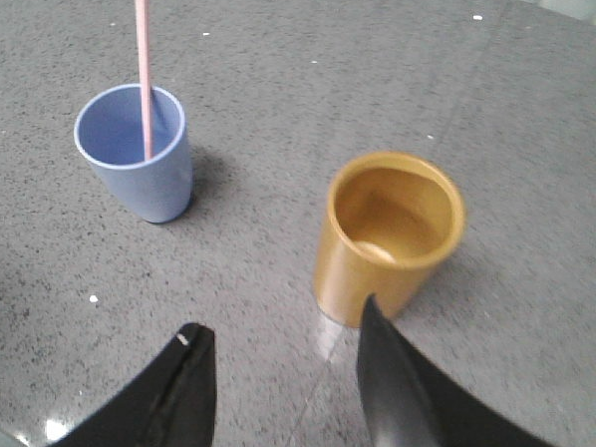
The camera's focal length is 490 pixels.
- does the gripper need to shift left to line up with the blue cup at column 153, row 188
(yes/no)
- yes
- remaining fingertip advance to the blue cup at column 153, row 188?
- 10.1 in
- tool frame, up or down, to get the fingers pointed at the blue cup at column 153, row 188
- down
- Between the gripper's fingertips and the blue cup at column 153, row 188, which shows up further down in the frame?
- the gripper's fingertips
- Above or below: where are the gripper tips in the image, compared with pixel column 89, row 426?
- above
